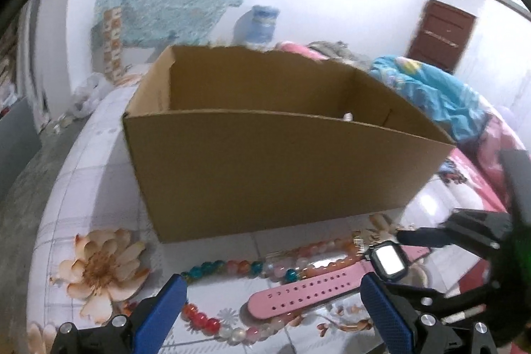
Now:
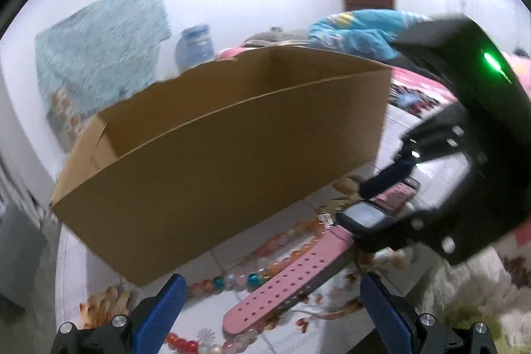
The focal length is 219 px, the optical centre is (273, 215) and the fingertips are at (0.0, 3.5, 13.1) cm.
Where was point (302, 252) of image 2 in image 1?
[336, 267]
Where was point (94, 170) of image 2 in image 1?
[158, 105]
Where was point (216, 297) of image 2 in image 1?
[248, 281]
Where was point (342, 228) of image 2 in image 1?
[370, 265]
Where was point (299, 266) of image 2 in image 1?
[331, 279]
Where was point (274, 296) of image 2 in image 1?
[305, 297]
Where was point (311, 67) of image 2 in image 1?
[387, 106]
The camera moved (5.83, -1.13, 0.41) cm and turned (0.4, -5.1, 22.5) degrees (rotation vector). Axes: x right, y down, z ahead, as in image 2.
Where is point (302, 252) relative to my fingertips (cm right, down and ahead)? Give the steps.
Match in image 1: (336, 267)
Lens distortion: small
Without the rotation = (336, 267) rotated by (-0.4, 5.1, -22.5) degrees = (374, 237)
Shift in x = 374 - 302 = 72 px
Pixels from centre = 374 - 273 = 101 px
Depth = (focal length · move right - pixels from centre · move ahead) / shift = (219 · 5.83 - 101 · 0.41) / 72 = (1276.77 - 41.41) / 72 = 1235.36 / 72 = 17.2 cm
Right of the camera = (x - centre x) · depth / focal length = (302 - 273) · 17.2 / 219 = 2.3 cm
Down from the camera = (y - centre y) · depth / focal length = (252 - 215) · 17.2 / 219 = 2.9 cm
Offset = (right, down, depth) - fingertips = (2.3, 2.9, 17.2) - (0.0, 3.5, 13.1) = (2.3, -0.6, 4.1) cm
Would the fingertips close on that exact spot? no
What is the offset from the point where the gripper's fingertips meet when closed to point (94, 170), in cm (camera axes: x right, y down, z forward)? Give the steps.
Match in image 1: (158, 105)
Lens distortion: too large to triangulate
Estimated depth ≈ 18.4 cm
Right of the camera ≈ -20.5 cm
Down from the camera ≈ -5.1 cm
Offset = (right, down, depth) - fingertips = (-20.5, -5.1, 18.4) - (0.0, 3.5, 13.1) = (-20.5, -8.6, 5.3) cm
Would the fingertips close on that exact spot? no
